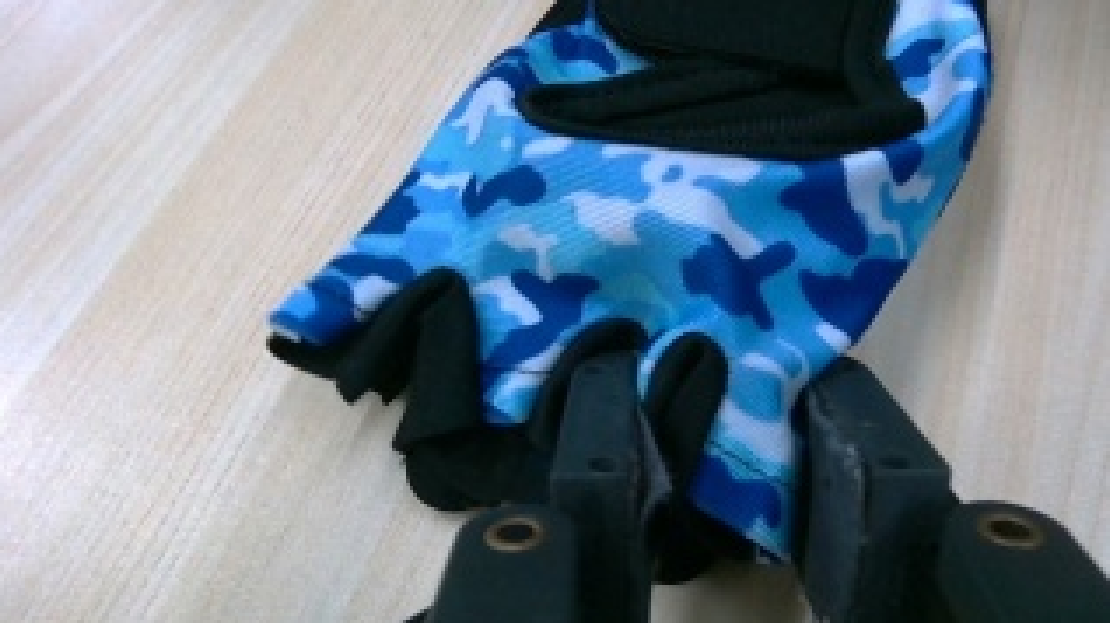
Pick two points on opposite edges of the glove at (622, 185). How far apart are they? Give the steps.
Real size ≈ 6.4 cm
Edge pixels: (454, 109), (881, 303)
Size in the image = sqrt((881 - 454)^2 + (303 - 109)^2) = 469 px
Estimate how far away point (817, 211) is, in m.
0.085
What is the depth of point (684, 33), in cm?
10.5
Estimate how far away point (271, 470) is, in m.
0.125
